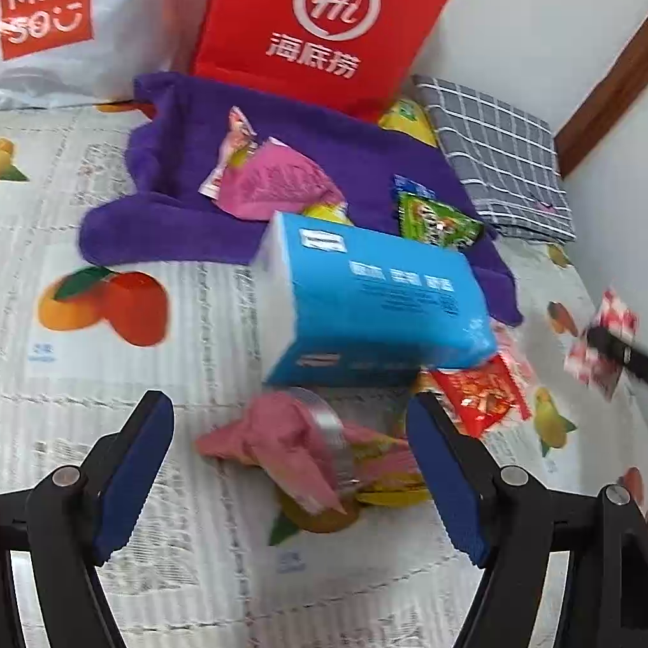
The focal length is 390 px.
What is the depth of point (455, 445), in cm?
8.2
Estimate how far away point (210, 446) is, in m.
0.189
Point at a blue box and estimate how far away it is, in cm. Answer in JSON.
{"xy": [354, 305], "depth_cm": 20.7}
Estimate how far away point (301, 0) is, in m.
0.294
